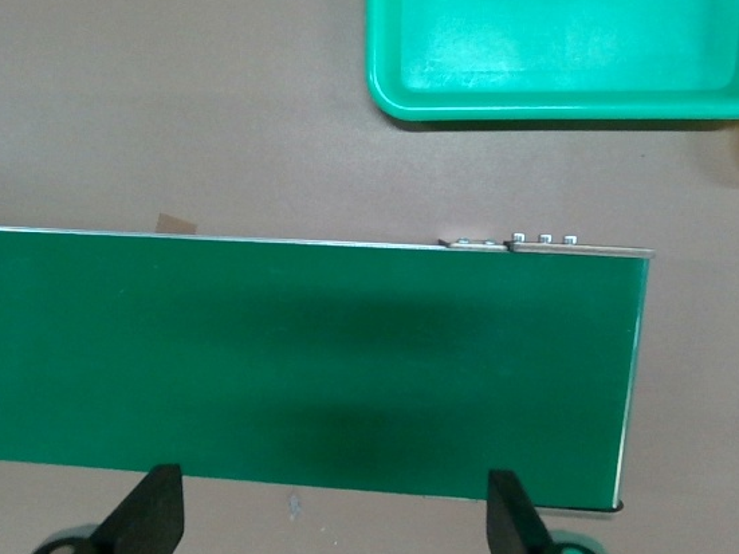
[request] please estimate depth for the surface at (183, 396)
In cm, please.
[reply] 31.3 centimeters
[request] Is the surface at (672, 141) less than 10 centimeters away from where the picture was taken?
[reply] no
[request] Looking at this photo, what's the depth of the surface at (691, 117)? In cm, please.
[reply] 31.2 centimeters
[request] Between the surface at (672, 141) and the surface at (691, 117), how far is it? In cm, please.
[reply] 2.6 centimeters
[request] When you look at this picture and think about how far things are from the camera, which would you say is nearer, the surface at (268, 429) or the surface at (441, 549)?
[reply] the surface at (268, 429)
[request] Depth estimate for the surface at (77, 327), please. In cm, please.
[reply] 31.4 centimeters
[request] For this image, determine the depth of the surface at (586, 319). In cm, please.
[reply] 29.0 centimeters
